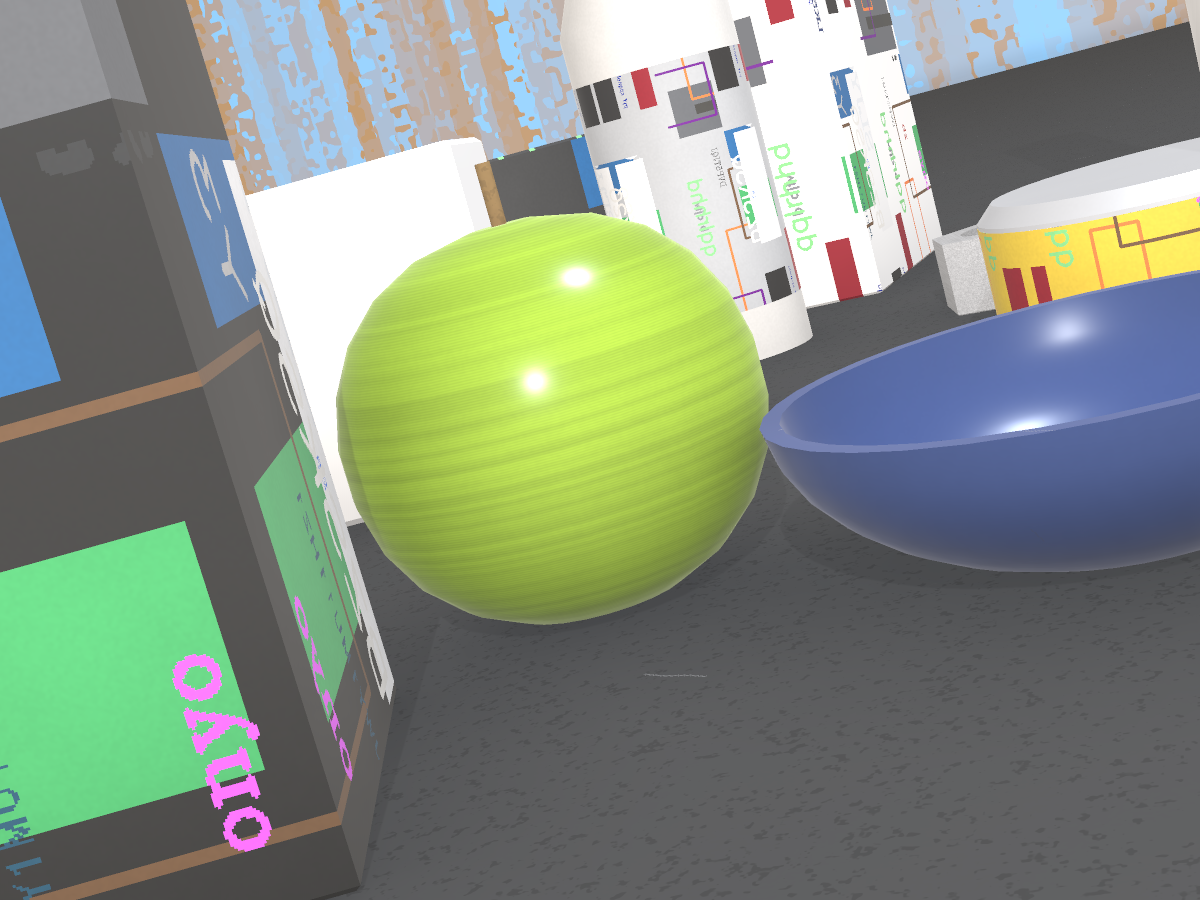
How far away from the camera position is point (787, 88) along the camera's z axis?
0.57 metres

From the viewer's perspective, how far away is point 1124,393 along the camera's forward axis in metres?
0.29

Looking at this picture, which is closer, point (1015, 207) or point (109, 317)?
point (109, 317)

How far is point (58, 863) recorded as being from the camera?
192 mm

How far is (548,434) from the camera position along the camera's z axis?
0.25 m

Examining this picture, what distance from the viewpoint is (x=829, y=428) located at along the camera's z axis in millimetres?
275

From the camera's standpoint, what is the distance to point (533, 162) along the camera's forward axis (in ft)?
1.76

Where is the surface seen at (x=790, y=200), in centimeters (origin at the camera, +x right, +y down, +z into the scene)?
(6.4, -8.4, 57.9)

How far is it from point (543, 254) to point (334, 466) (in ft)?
0.56

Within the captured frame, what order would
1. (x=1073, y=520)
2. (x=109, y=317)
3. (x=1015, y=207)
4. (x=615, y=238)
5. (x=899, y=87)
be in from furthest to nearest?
(x=899, y=87) > (x=1015, y=207) > (x=615, y=238) > (x=1073, y=520) > (x=109, y=317)

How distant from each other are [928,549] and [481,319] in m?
0.07

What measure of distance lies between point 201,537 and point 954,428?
143mm

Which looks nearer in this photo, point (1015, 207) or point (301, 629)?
point (301, 629)

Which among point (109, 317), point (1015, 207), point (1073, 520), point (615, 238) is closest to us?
point (109, 317)

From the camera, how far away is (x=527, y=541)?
252 mm

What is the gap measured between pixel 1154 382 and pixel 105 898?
18.3 centimetres

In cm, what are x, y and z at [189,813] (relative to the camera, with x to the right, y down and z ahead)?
(-4.6, 4.0, 19.2)

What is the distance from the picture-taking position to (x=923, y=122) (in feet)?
5.95

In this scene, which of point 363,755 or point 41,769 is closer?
point 41,769

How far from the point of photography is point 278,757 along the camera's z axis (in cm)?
19.1

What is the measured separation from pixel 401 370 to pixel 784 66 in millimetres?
344

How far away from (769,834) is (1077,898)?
3.8 centimetres

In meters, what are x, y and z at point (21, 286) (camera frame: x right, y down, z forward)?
(-0.061, -0.017, 0.182)
